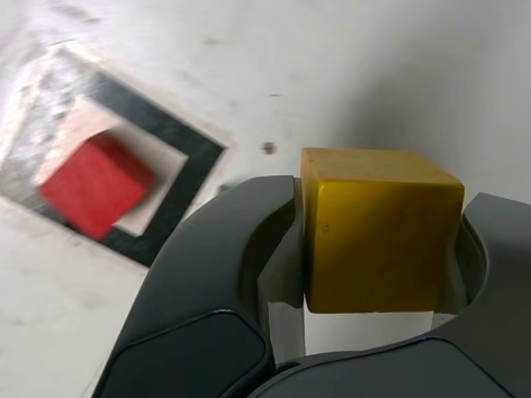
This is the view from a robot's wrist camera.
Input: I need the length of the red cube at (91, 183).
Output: 5.7 centimetres.
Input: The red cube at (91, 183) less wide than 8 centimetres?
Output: Yes.
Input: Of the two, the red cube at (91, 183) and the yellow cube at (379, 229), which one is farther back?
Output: The red cube.
